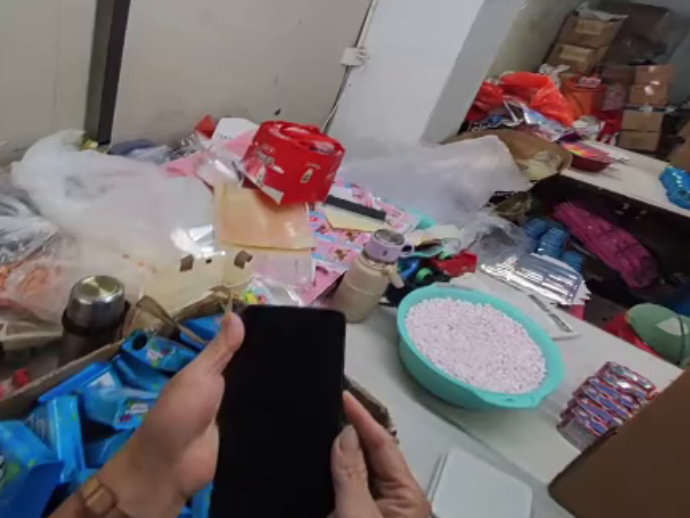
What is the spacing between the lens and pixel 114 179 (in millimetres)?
949

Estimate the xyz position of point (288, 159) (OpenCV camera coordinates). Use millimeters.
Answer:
(-129, -297, 1102)

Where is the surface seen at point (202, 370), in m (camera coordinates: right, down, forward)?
(-0.093, 0.089, 0.356)

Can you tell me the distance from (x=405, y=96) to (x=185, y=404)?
1.677 metres

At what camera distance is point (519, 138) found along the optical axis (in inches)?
85.28

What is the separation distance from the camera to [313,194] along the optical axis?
3.932 ft

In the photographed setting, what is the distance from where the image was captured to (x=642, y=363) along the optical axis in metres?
1.295

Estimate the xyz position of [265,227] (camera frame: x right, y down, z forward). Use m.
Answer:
(-0.183, -0.097, 1.148)

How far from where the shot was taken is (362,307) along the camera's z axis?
1152mm

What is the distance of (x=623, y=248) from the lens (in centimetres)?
306.3

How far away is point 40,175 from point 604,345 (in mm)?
1308

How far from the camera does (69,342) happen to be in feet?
2.470

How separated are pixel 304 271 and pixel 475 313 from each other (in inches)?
14.97

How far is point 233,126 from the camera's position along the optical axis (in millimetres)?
1379

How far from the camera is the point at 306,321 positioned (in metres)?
0.440

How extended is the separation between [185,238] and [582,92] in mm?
4067

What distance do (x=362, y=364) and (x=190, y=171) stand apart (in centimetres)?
67.9
